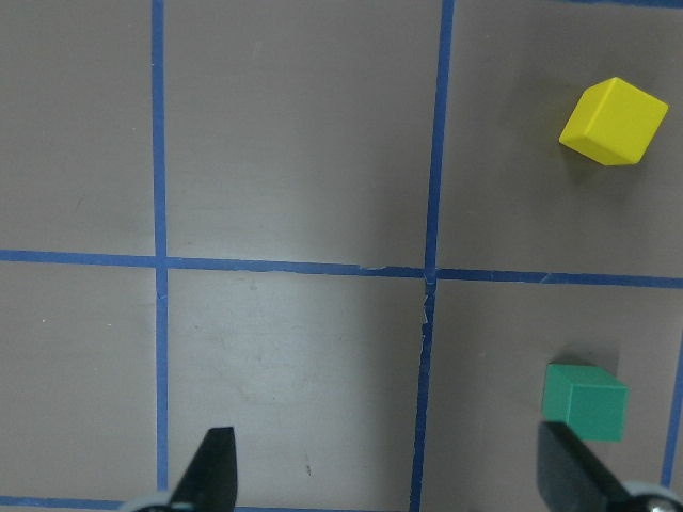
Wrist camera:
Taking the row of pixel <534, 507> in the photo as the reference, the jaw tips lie above it.
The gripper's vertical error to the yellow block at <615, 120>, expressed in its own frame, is 13.8cm up.
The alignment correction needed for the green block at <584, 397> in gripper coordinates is 18.5cm right and 8.7cm down.
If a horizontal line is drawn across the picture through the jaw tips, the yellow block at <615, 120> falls above it.
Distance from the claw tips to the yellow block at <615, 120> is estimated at 33.7cm.
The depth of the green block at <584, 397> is 41.1cm.
